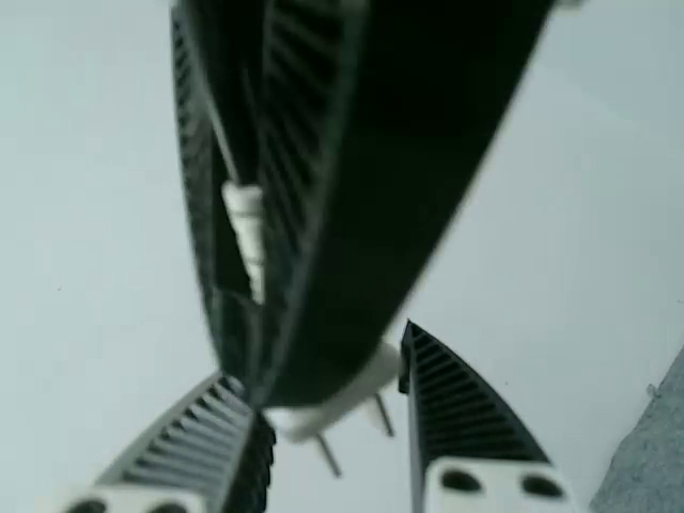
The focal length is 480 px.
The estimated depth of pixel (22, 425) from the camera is 19 in.
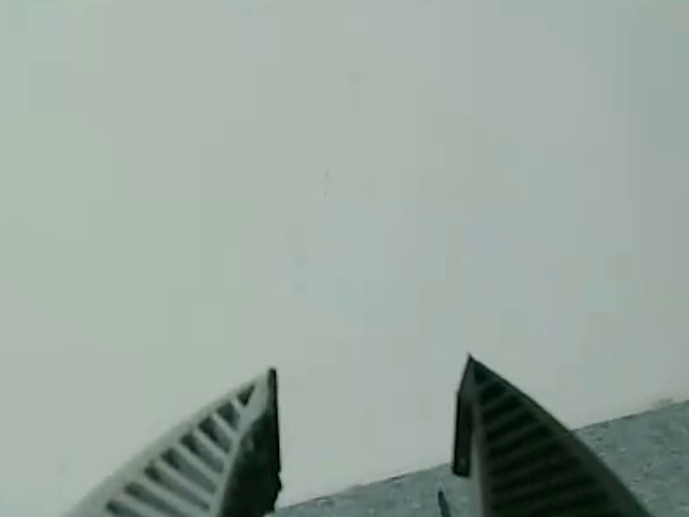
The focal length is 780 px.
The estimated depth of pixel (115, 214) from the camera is 17 in.
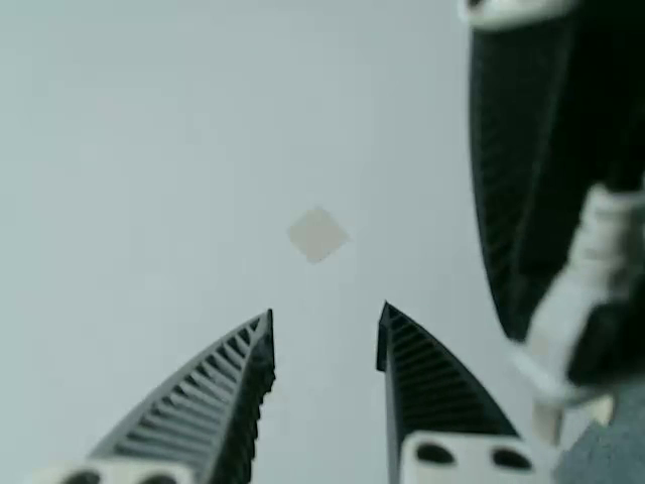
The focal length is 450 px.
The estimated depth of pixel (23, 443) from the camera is 18 in.
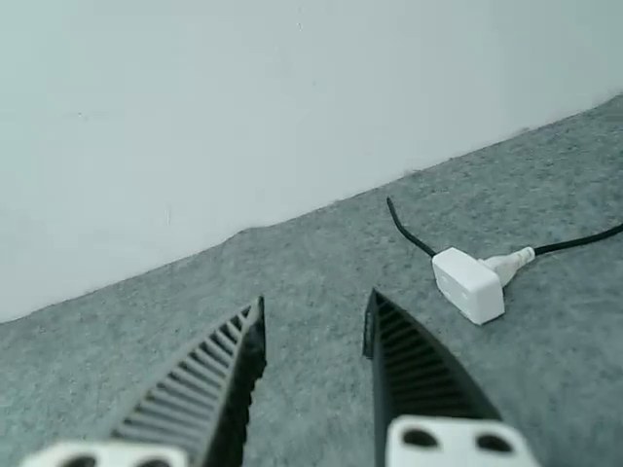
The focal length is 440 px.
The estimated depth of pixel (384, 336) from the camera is 4 in.
